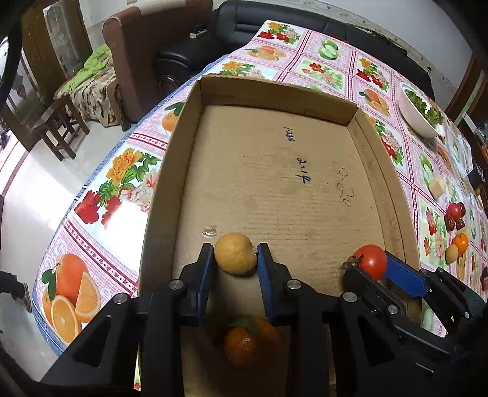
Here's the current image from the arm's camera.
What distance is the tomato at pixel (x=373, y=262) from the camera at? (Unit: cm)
10 cm
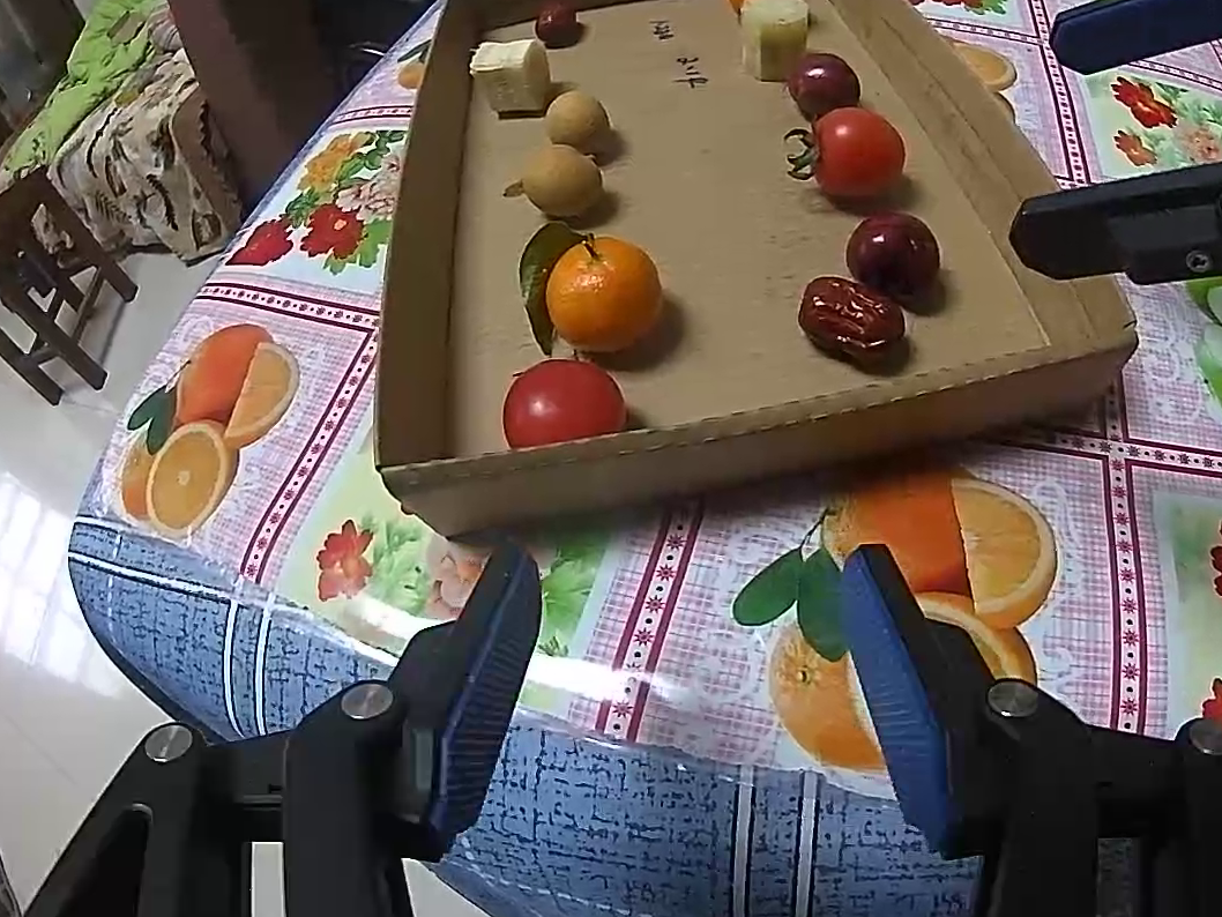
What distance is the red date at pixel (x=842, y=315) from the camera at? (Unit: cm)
20 cm
